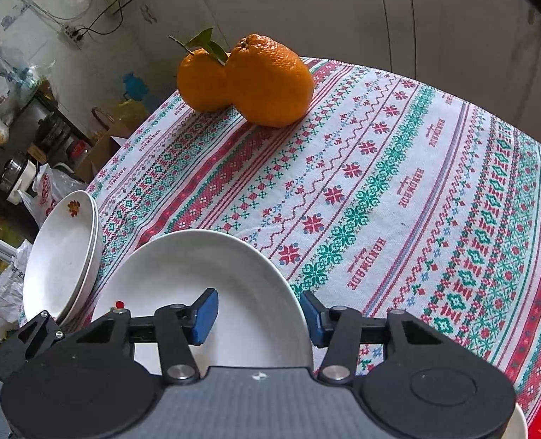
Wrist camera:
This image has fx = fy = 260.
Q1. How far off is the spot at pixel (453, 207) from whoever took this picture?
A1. Estimated at 16.0cm.

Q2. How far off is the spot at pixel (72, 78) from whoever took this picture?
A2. Estimated at 109.6cm.

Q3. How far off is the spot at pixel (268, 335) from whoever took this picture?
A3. Estimated at 13.3cm.

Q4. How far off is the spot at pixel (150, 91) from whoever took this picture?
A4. Estimated at 149.0cm.

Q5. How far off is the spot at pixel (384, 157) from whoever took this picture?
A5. Estimated at 19.8cm.

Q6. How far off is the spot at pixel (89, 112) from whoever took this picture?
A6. Estimated at 128.8cm.

